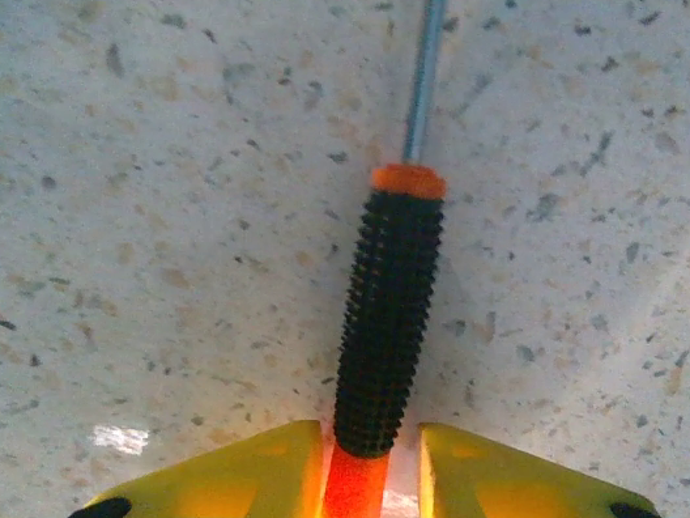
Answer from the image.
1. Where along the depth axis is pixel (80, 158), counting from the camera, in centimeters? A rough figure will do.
~8 cm
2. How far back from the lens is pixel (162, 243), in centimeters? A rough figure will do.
~8 cm
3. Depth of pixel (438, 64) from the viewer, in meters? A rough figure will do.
~0.08 m
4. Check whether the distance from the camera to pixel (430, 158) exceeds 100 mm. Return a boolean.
False
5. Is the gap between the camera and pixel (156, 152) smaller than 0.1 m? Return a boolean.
True
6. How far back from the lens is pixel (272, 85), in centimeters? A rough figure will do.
~8 cm
